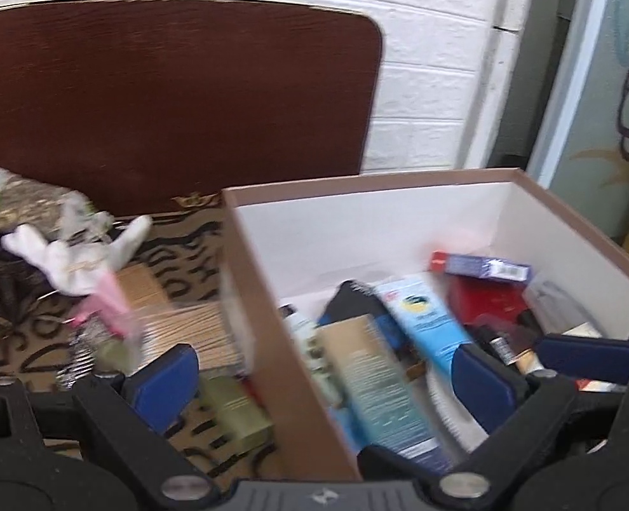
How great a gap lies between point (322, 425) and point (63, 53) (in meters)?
0.376

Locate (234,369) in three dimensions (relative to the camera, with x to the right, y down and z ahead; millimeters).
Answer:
(-57, 81, 326)

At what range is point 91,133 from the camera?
0.408 m

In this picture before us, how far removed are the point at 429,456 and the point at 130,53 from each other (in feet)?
1.320

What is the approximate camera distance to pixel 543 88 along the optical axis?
6.031 ft

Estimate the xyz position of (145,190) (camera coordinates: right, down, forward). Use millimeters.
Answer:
(-176, -67, 467)

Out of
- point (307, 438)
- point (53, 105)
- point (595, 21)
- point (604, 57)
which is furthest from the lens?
point (604, 57)

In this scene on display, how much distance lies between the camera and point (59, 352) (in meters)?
0.332

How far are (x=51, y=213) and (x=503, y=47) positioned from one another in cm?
59.5

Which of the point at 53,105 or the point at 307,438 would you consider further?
the point at 53,105

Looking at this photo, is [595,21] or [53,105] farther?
[595,21]

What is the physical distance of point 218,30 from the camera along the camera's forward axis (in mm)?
401

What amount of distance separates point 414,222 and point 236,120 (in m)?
0.205

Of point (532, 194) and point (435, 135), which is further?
point (435, 135)

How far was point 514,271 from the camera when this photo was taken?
0.395 m

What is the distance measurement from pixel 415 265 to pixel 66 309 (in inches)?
13.10

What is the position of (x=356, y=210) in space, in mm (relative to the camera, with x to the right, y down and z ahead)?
(34, -37, 388)

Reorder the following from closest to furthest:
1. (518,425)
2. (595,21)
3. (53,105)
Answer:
(518,425), (53,105), (595,21)

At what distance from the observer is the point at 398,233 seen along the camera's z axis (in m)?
0.428

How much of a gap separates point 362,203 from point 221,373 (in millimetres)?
176

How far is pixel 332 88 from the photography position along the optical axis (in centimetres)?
48.0

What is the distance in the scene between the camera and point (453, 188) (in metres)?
0.424

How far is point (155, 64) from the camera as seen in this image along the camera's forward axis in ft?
1.299
